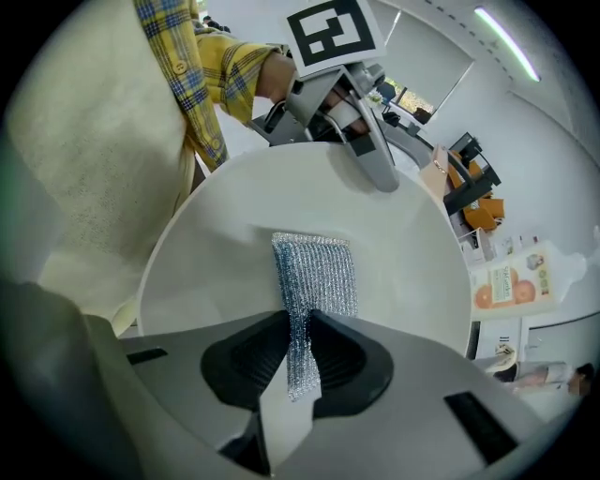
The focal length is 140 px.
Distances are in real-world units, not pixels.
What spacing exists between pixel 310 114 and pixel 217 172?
0.08 meters

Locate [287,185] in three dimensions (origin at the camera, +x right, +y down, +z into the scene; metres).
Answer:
(-0.013, -0.051, 0.125)

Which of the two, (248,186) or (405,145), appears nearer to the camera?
(248,186)

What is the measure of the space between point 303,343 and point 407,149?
65.6cm

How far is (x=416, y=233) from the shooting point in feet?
0.51

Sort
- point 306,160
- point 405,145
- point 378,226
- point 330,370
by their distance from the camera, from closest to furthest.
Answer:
point 330,370
point 306,160
point 378,226
point 405,145

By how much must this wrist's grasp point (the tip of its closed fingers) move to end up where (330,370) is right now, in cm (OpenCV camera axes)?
(2.6, 3.1, -3.6)

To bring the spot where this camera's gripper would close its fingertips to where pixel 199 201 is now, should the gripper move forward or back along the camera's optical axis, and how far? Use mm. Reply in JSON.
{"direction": "back", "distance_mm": 23}

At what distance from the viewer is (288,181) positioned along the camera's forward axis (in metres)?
0.12

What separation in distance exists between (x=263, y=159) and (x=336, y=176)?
76mm

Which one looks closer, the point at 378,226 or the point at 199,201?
the point at 199,201

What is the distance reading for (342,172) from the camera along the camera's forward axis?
13.8cm

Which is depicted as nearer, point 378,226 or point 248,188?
point 248,188

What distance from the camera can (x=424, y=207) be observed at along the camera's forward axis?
14.1 cm

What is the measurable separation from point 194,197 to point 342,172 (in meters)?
0.14

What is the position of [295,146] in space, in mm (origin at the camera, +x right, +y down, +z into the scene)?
(-5, -81, 110)

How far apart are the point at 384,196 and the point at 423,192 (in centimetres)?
5.1

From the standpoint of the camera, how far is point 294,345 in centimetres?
9.9

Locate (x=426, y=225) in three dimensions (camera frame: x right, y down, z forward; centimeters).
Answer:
(15.8, -1.9, 14.5)

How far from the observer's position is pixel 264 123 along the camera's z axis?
0.13m

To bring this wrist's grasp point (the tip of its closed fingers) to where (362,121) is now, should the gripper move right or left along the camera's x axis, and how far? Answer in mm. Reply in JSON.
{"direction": "right", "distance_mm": 55}

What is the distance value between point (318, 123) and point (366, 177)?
76mm

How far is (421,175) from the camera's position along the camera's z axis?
144 mm

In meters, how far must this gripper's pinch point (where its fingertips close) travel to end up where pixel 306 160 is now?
0.13

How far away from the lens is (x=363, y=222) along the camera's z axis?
16.5 cm

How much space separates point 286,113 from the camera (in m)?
0.10

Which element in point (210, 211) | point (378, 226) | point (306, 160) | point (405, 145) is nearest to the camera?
point (210, 211)
